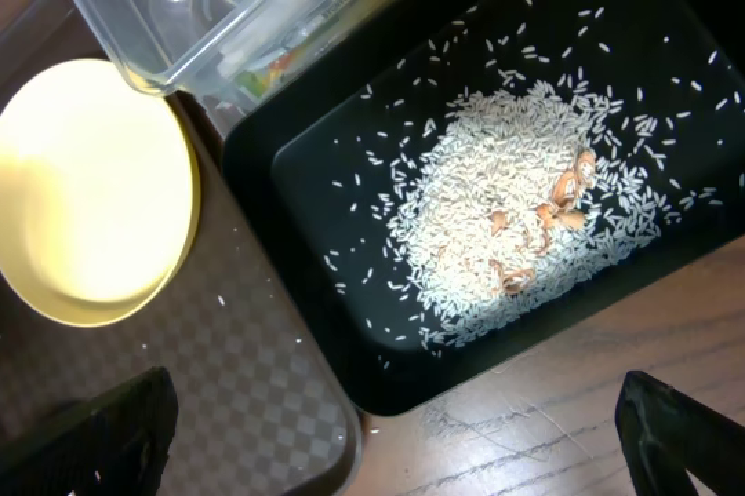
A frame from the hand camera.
How far must the end effector move forward until its tips are level with the glossy yellow plate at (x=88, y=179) in mm? Number only.
244
How far sideways must you move the gripper to be aligned with the glossy yellow plate in mm? Number only. Count right as positive.
-224
